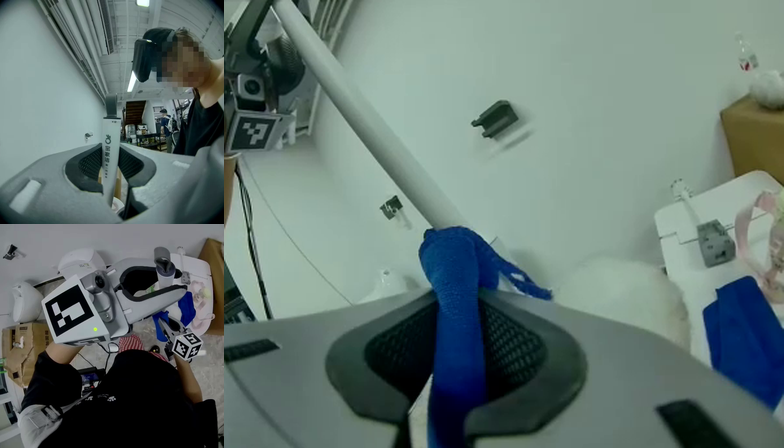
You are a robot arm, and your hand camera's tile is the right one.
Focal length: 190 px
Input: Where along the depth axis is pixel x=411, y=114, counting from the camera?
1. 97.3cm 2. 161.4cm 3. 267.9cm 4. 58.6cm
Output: 1.
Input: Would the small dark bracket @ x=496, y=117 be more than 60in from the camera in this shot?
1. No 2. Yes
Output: 1.
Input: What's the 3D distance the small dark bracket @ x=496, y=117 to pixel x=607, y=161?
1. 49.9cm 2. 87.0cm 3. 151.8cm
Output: 1.
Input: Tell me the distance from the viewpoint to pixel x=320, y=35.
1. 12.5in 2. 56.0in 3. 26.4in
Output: 3.
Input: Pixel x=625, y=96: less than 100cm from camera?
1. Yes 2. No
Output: 1.
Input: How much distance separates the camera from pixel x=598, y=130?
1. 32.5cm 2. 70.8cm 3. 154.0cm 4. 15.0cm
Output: 2.
